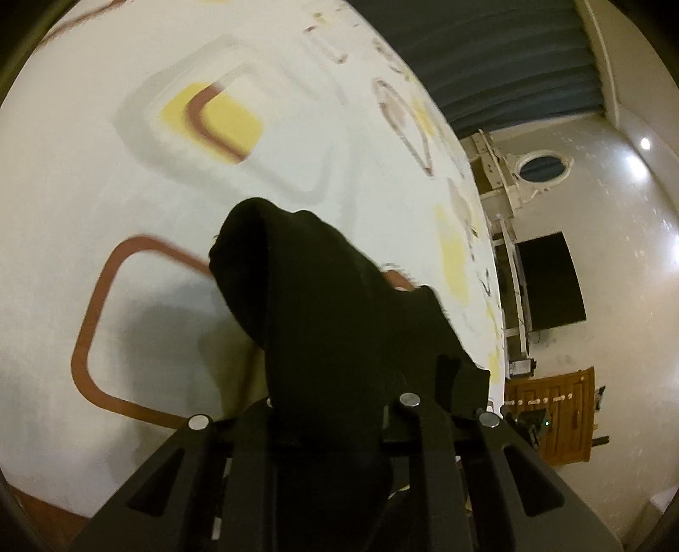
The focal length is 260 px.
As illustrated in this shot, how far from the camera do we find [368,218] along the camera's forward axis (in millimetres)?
293

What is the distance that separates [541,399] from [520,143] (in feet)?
9.728

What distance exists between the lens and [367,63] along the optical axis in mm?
486

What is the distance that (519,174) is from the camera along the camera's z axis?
7.641ft

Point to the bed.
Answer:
(127, 127)

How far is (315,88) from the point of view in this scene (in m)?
0.274

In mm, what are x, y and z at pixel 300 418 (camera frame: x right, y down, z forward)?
(-13, 39, 68)

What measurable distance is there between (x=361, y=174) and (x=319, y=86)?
5.85 inches

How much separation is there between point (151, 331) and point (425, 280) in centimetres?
36.1

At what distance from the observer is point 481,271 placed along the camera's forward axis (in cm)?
77.5

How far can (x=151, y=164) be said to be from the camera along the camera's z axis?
0.383ft

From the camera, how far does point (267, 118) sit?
0.663 ft

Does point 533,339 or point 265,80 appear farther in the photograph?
point 533,339

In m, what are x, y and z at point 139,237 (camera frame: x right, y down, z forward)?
(-0.113, -0.026, 0.109)

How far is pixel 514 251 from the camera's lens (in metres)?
1.991

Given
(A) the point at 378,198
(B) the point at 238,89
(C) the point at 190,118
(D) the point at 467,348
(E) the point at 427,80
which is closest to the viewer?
(C) the point at 190,118

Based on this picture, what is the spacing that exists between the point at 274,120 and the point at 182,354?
0.712 feet

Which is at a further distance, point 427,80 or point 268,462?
point 427,80
